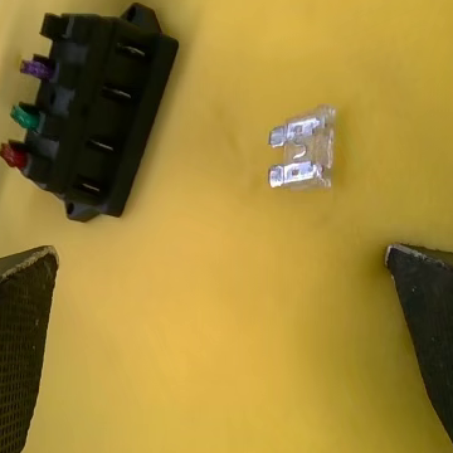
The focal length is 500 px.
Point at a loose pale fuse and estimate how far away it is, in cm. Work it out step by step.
Location: (302, 150)
Edge pixels: (302, 116), (302, 189)
Apparent size = 189 - 116 = 73 px
Physical size ~ 1.8 cm
Distance from the camera = focal length * physical size / apparent size = 500 * 1.8 / 73 = 12.3 cm
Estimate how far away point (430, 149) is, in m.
0.097
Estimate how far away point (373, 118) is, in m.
0.106
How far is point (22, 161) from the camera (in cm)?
16.6
